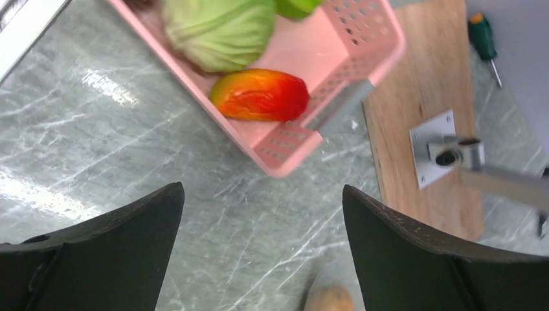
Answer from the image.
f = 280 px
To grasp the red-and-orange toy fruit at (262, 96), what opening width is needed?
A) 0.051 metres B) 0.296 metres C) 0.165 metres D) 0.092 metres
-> A) 0.051 metres
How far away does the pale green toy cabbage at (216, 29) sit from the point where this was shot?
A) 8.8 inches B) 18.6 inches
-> A) 8.8 inches
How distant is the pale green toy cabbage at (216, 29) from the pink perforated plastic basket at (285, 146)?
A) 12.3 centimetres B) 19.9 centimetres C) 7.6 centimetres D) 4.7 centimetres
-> A) 12.3 centimetres
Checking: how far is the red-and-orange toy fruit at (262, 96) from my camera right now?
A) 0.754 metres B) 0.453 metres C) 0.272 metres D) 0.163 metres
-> C) 0.272 metres
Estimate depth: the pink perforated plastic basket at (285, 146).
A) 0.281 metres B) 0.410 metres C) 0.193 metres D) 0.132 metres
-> A) 0.281 metres
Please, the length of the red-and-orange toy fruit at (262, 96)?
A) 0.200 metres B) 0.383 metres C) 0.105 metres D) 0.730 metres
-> C) 0.105 metres
